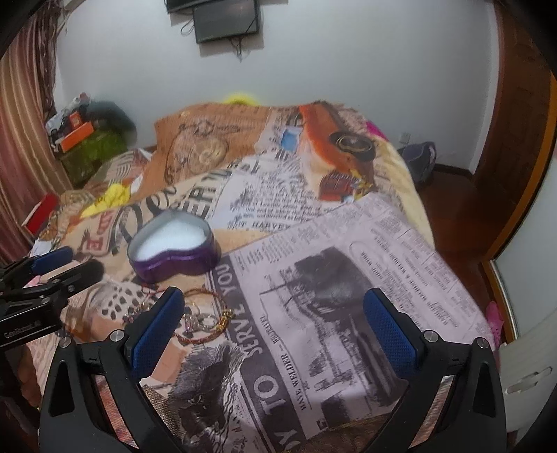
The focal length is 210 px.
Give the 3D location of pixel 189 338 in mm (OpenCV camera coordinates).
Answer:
(-68, 90, 153)

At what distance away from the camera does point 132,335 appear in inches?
2.48

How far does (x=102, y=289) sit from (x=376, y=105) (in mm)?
1629

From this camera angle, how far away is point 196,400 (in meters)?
0.10

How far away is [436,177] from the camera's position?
1403mm

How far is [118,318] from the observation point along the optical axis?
16.2cm

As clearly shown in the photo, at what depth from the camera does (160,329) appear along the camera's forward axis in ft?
0.25

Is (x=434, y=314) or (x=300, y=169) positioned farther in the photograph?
(x=300, y=169)

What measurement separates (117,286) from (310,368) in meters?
0.23

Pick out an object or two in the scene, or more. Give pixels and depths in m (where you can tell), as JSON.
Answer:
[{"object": "cluttered green box", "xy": [91, 153]}, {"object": "bed cover", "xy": [332, 274], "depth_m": 0.202}]

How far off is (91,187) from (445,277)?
1341mm

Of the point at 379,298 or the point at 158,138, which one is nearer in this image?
the point at 379,298

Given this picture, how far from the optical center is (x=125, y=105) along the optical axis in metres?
1.19

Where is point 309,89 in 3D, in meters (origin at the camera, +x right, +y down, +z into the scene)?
(0.242, -0.903, 1.157)

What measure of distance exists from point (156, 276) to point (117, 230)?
0.570ft

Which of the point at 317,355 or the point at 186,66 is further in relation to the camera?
the point at 186,66

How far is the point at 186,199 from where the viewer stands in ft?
1.02

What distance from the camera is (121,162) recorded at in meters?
0.89
